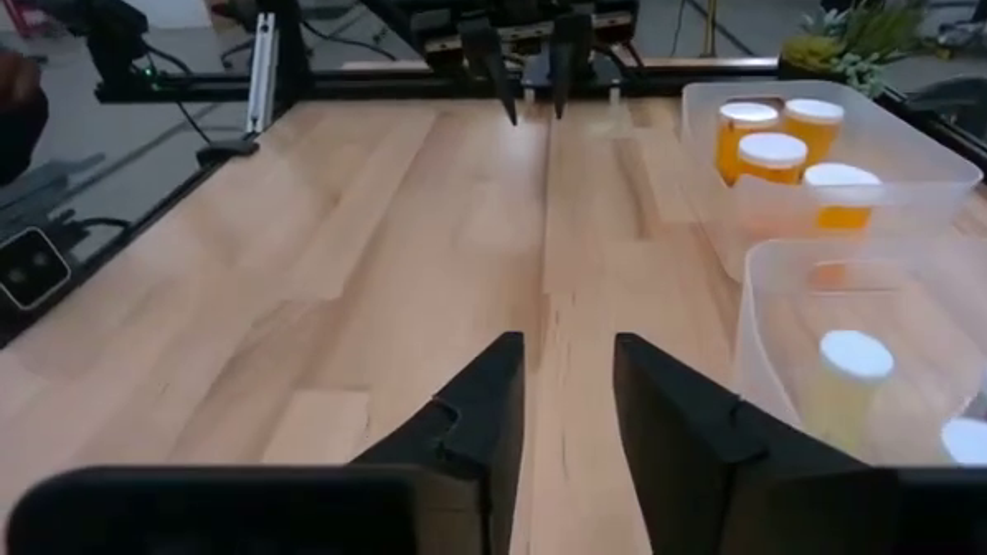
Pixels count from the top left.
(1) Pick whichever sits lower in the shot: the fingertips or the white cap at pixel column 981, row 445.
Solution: the white cap at pixel column 981, row 445
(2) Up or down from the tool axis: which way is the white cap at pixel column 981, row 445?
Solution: down
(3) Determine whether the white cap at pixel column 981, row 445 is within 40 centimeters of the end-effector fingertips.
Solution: yes
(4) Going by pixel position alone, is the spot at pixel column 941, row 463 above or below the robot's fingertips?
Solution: below
